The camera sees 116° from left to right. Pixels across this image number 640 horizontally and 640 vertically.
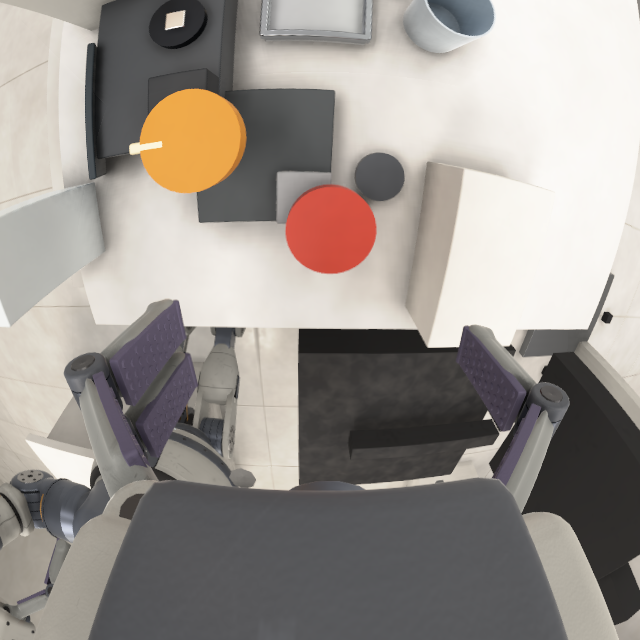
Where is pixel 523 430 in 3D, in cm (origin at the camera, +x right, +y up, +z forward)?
(5.6, -3.0, 7.0)

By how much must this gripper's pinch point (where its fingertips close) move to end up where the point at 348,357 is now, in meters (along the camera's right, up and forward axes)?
(0.061, -0.072, 0.556)

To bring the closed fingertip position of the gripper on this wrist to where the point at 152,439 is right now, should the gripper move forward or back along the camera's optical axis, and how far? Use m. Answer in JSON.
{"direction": "back", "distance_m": 0.035}

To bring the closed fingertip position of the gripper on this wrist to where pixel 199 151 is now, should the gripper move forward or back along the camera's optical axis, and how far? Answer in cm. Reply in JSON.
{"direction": "forward", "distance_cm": 3.7}

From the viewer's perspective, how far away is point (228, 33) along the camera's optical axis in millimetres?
195

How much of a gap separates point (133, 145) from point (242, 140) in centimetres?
7.5

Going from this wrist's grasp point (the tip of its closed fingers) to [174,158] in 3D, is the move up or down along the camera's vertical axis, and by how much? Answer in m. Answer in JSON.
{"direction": "up", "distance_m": 0.114}

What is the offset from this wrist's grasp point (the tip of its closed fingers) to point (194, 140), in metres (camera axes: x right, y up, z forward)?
(-0.080, 0.123, 0.033)

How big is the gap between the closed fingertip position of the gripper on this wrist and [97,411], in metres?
0.09

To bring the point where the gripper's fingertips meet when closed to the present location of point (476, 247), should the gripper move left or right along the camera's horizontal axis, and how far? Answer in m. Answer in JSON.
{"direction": "right", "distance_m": 0.140}

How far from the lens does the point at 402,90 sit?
257 millimetres

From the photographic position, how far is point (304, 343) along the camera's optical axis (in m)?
0.71

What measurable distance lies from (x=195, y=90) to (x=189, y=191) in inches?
2.65

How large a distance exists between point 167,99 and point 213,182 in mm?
66

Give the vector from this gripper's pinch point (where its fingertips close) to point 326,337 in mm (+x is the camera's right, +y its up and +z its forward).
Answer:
(13, -30, 600)

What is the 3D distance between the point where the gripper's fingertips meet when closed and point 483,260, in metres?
0.21

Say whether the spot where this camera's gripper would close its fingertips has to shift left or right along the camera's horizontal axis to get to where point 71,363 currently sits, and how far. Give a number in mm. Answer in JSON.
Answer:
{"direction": "left", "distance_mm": 79}

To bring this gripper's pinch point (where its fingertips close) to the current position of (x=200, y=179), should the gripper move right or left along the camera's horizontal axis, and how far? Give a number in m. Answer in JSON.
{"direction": "left", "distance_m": 0.078}

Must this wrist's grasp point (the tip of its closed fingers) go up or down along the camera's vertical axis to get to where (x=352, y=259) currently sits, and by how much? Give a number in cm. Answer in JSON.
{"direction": "up", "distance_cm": 6.5}

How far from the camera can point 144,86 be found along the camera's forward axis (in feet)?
0.64
